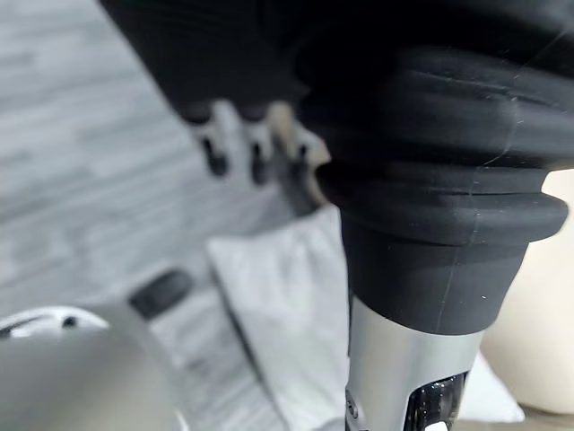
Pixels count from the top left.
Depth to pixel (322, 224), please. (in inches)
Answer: Approx. 21.1 inches
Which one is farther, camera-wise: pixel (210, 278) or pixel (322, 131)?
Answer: Pixel (210, 278)
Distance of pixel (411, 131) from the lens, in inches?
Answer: Approx. 2.4 inches
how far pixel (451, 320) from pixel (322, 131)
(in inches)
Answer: Approx. 2.6 inches
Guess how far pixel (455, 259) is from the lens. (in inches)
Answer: Approx. 2.9 inches
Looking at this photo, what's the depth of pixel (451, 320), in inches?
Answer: Approx. 3.2 inches
